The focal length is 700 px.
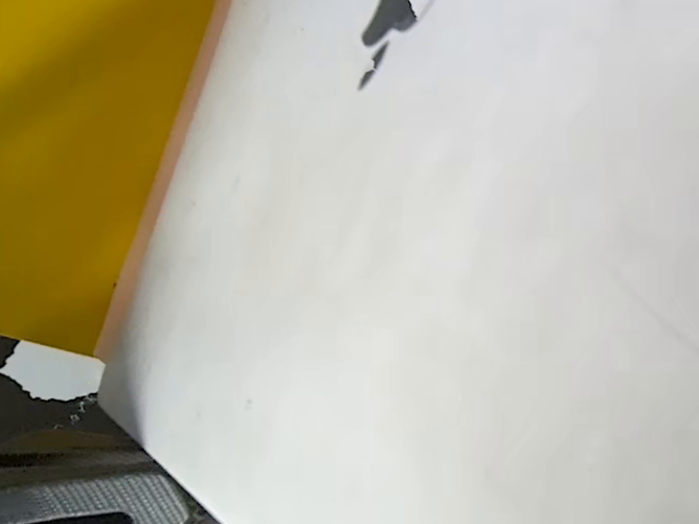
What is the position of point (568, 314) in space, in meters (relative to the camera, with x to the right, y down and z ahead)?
(0.024, 0.005, 0.075)

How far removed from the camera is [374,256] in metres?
0.124

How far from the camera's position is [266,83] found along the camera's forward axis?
0.231 meters

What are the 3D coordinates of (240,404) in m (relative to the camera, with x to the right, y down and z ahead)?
(-0.021, 0.029, 0.165)

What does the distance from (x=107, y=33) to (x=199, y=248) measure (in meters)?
0.163

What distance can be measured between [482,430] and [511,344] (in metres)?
0.010

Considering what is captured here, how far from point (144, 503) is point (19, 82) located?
23.1 cm

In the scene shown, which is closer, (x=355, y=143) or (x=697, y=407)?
(x=697, y=407)

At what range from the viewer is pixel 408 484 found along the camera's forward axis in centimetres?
9.3

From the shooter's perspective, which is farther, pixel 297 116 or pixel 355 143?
pixel 297 116

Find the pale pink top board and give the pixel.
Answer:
(184,117)

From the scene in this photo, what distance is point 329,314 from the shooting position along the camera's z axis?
0.132 meters

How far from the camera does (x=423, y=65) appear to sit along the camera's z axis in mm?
134

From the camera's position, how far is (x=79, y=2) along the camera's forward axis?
14.54 inches

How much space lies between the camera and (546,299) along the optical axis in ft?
0.262

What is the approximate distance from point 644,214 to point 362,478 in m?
0.055

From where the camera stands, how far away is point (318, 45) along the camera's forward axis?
0.194 m

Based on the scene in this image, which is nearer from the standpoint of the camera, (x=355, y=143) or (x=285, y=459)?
(x=285, y=459)
